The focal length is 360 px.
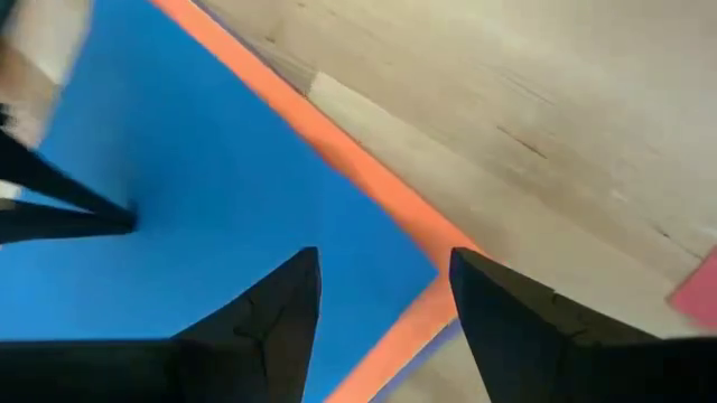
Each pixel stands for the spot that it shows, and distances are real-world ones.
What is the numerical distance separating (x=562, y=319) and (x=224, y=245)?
0.15 m

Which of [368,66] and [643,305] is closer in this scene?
[643,305]

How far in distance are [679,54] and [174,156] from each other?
0.672 feet

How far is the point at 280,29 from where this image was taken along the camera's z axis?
15.7 cm

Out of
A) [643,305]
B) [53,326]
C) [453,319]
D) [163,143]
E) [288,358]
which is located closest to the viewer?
[288,358]

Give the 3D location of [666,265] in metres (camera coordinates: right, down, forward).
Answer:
(0.090, 0.018, 0.107)

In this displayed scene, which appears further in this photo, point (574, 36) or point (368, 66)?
point (368, 66)

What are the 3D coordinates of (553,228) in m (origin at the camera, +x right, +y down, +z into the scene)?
(0.063, 0.008, 0.118)

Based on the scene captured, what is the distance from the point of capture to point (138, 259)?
0.659 ft

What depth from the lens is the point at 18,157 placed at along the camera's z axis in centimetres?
15.8

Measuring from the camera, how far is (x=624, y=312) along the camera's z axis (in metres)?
0.11

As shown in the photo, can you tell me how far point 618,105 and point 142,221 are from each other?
22.0 centimetres

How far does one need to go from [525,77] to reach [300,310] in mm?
102

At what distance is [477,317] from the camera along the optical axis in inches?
3.47

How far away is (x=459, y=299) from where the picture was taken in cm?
9.9

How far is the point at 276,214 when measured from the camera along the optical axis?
162mm

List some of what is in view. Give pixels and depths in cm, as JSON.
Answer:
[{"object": "salmon-orange sheet", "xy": [370, 168], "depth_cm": 14.3}]

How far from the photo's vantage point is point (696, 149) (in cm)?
10.3
